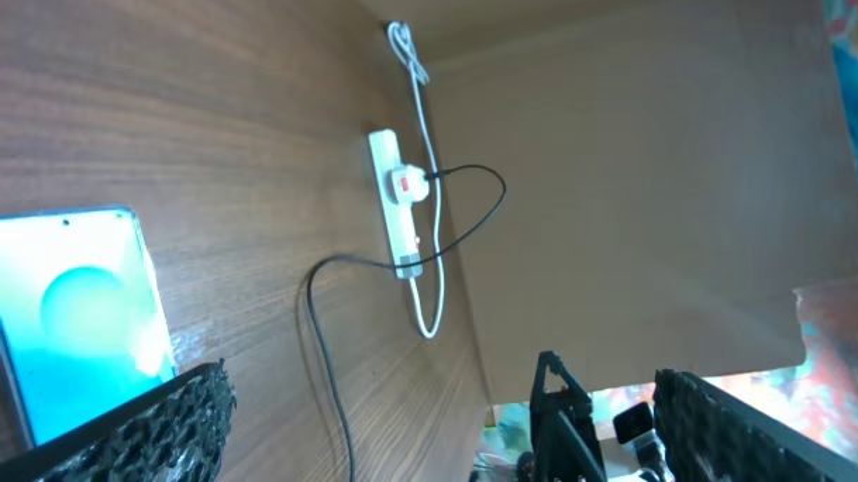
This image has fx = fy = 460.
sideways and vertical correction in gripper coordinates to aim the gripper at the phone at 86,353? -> 0.165 metres left, then 0.068 metres down
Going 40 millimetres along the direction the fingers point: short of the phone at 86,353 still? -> Yes
